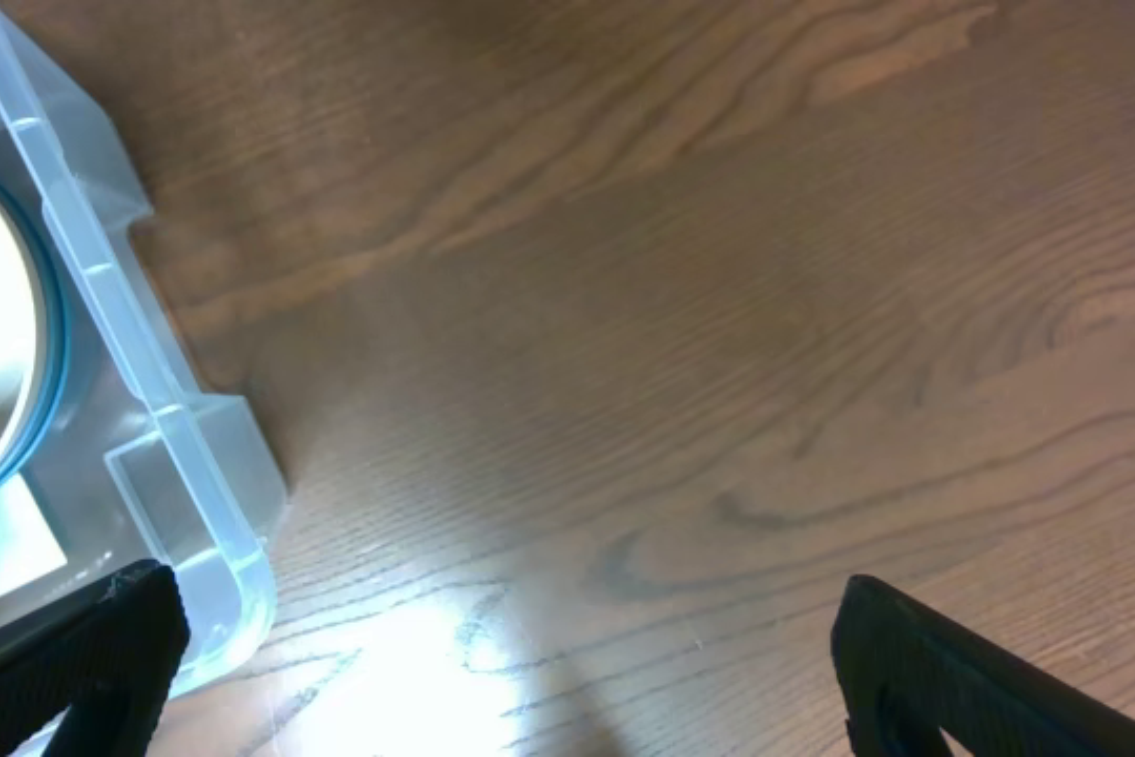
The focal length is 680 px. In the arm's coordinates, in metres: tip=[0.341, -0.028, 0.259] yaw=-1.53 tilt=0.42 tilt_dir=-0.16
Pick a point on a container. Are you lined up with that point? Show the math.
Container: pixel (152, 474)
Where the gripper would land: (454, 435)
Error right in the image ≈ -0.152 m
Error up in the image ≈ -0.020 m
Image right, in the arm's axes = (cos(yaw), sin(yaw)) = (cos(-1.53), sin(-1.53)) = (0.041, -0.999)
Image up, in the arm's axes = (-sin(yaw), cos(yaw)) = (0.999, 0.041)
Move = error right * image right + error up * image up = -0.152 * (0.041, -0.999) + (-0.020) * (0.999, 0.041) = (-0.026, 0.151) m
Target = tip + move = (0.341, -0.028) + (-0.026, 0.151) = (0.315, 0.123) m
Length of the move = sqrt((-0.026)^2 + 0.151^2) = 0.153 m
Lined up (within 0.02 m)? 0.153 >= 0.02, so no
